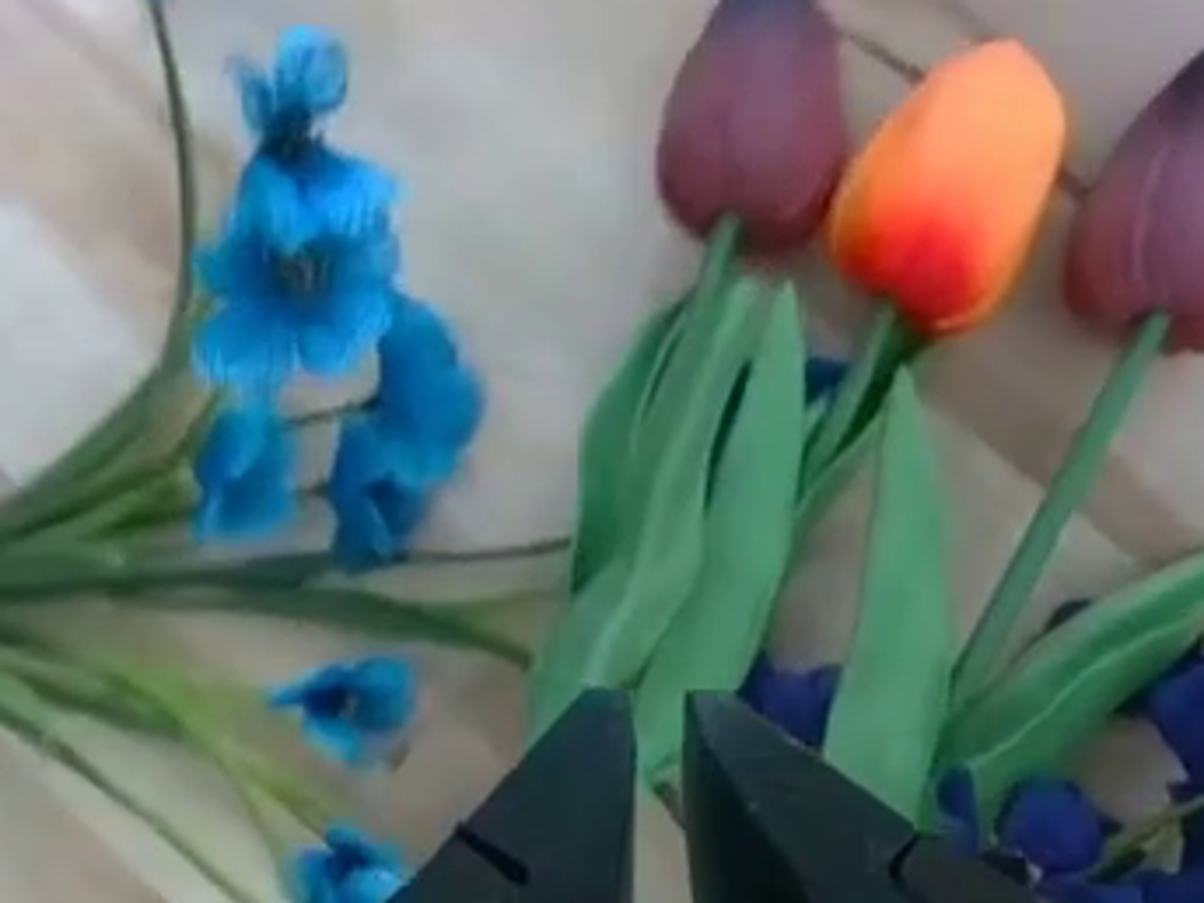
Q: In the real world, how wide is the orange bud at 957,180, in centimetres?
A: It's about 4.4 centimetres across.
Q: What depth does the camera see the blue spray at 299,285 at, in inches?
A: 7.8 inches or so.
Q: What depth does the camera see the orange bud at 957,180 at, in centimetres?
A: 18.1 centimetres or so.
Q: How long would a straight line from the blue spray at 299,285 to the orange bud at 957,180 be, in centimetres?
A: About 11.1 centimetres apart.
